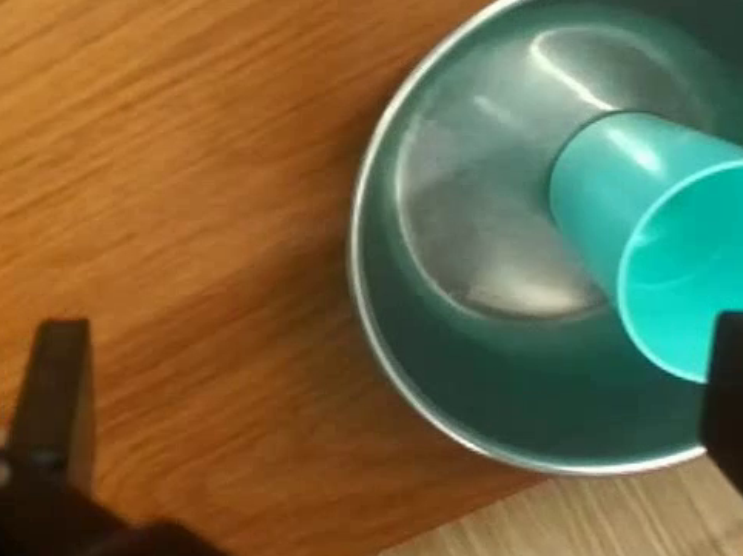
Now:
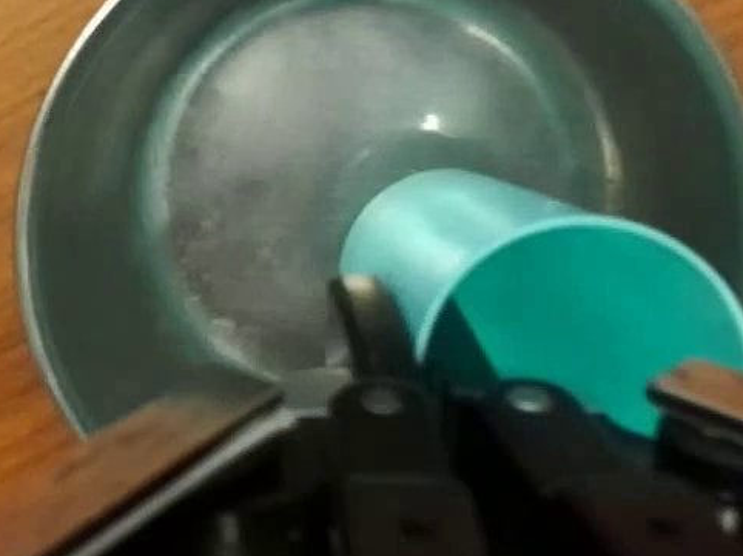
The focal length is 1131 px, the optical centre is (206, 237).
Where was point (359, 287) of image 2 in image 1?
moved
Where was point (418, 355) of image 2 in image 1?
on the gripper
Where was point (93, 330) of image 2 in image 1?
[382, 298]
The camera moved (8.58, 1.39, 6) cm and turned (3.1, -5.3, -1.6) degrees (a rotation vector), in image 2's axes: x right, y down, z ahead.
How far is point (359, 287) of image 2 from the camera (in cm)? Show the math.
In image 1: it moved, so can't triangulate
Depth ≈ 16.5 cm
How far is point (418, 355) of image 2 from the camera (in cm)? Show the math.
In image 1: it moves with the camera, so can't triangulate
Depth ≈ 14.5 cm
